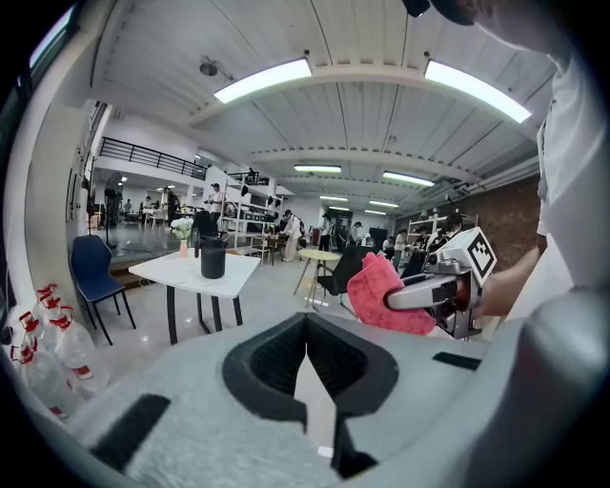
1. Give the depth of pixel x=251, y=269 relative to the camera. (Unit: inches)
37.6 inches
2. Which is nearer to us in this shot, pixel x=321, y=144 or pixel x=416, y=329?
pixel x=416, y=329
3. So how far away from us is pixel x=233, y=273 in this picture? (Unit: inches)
32.7 inches
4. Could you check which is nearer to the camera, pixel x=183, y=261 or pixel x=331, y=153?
pixel x=183, y=261
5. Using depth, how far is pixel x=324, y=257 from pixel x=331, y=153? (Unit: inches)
100.4 inches
